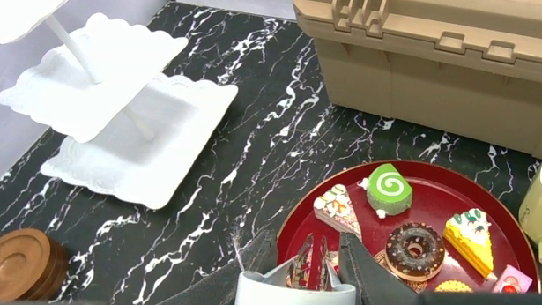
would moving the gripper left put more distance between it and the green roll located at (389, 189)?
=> Yes
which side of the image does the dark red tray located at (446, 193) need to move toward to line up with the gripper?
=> Left
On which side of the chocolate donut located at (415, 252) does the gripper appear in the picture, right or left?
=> Left
